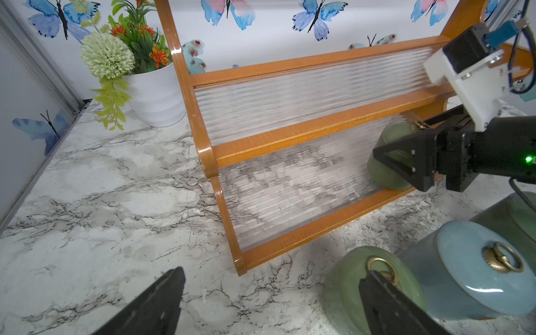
What forward distance along the tool axis separates the fingertips from the green canister @ (363, 260)? In mm, please. Leave out the unit.

61

Find: distance between gripper tips and the blue canister @ (473, 275). In mm, please. Leave out the unit.

196

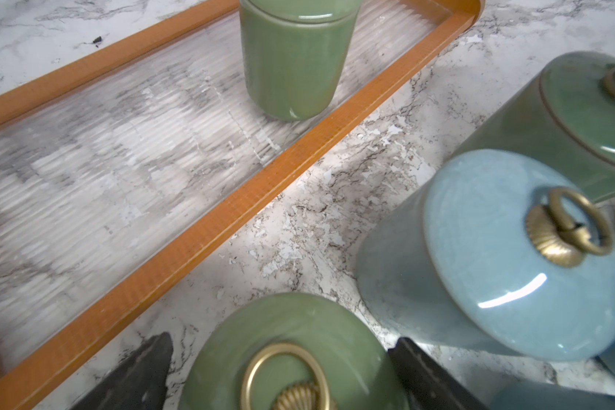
What forward distance along the tool axis separates the fingertips from the green canister @ (296, 17)? In mm, please. Leave out the unit.

88

Find: distance between gripper tips and the pale blue tea canister @ (492, 263). In mm, please. Leave out the unit.

80

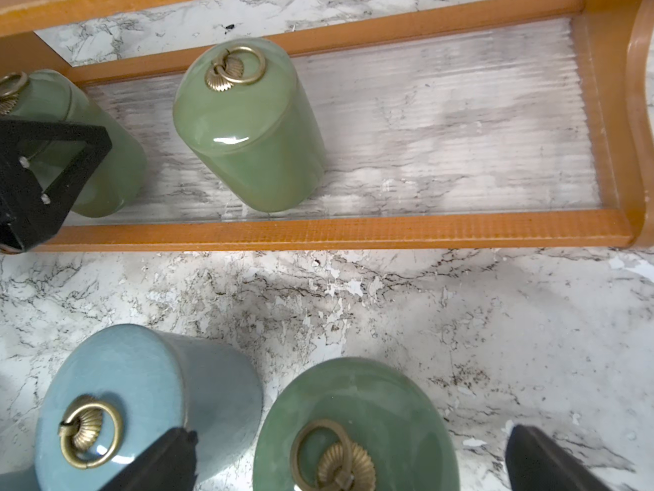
What forward distance along the tool axis separates the fingertips from the blue canister @ (142, 382)? In mm, please. Leave out the unit.

43

